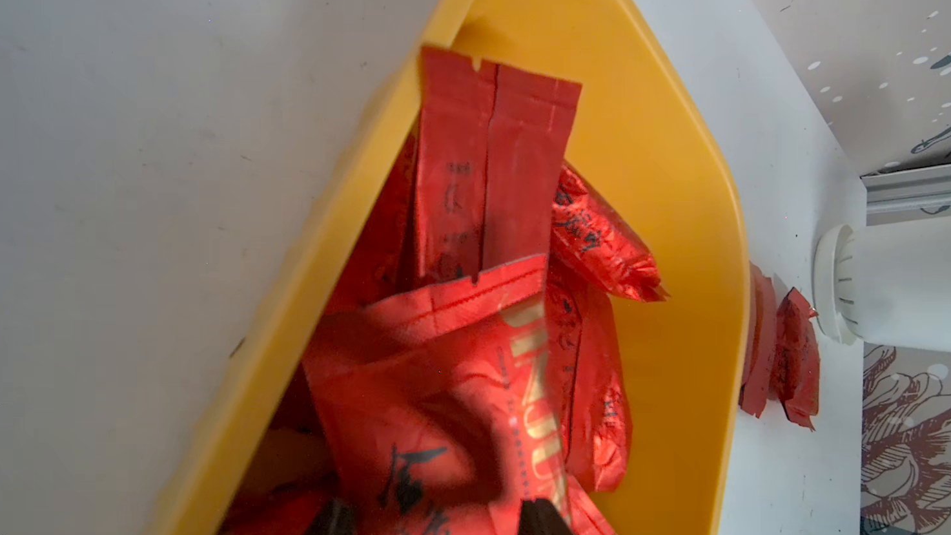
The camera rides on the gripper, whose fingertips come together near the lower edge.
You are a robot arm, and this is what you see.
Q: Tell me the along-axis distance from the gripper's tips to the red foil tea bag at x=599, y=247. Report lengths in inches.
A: 2.5 inches
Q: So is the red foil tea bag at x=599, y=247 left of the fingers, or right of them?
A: right
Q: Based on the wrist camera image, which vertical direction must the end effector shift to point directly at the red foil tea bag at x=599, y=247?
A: up
